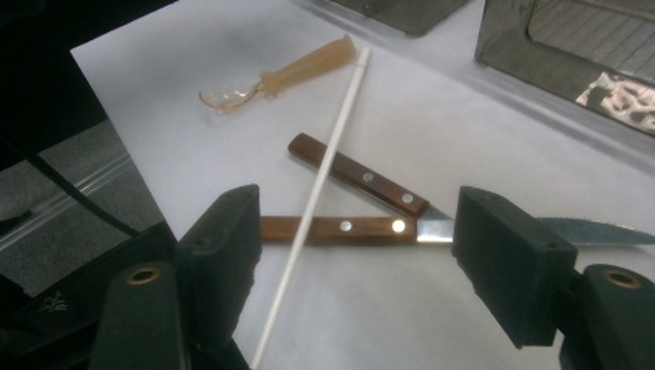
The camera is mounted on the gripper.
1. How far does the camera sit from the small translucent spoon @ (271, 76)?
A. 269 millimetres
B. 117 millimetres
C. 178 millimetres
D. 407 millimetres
A
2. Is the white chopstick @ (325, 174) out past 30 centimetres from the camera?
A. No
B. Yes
A
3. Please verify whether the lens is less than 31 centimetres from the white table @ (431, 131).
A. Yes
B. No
A
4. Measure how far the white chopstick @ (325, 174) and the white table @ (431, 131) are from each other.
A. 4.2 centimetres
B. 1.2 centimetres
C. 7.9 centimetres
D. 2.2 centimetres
C
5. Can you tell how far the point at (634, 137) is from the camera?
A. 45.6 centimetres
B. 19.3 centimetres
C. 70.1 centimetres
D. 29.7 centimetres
B
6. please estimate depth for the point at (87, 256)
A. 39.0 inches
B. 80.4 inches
A
